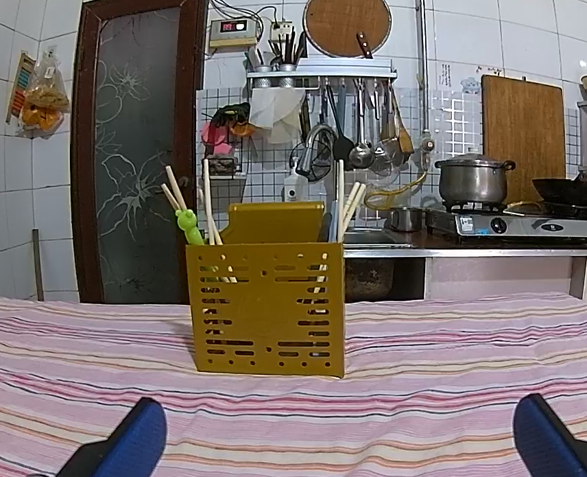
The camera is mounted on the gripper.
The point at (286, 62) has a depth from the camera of 1.6 metres.
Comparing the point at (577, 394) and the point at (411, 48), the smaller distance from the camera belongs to the point at (577, 394).
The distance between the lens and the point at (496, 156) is 1.7 metres.
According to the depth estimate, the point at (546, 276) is 1.2 metres from the camera.
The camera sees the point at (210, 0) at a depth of 1.7 metres.
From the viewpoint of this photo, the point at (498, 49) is 1.6 metres away.
